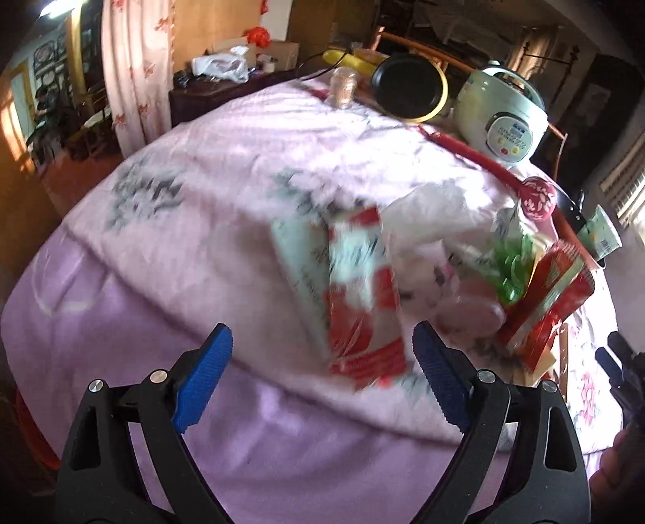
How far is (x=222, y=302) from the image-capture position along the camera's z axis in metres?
0.151

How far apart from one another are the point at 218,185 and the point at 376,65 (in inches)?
16.98

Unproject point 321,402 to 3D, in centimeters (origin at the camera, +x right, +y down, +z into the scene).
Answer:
(-0.1, 8.6, 13.0)

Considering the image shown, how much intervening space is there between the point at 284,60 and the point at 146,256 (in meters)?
2.214

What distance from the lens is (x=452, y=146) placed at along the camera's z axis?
37.2cm

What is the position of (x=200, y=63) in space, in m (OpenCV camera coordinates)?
(-0.834, -1.323, 1.138)

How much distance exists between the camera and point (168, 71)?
1.039 meters

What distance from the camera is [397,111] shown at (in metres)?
0.399

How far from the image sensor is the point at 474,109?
36.3 centimetres

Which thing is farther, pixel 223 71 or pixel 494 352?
pixel 223 71

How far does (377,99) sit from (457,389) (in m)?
0.495

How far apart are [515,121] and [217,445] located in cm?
60.1

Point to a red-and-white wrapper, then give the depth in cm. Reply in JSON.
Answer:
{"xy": [363, 298], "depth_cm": 12.9}

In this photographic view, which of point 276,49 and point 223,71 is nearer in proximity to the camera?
point 223,71

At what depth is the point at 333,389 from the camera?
13.4cm

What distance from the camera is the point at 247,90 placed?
1425mm

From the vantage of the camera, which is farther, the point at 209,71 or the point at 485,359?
the point at 209,71

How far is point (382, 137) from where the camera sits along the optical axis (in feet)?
1.125

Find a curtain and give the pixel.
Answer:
[133,69]
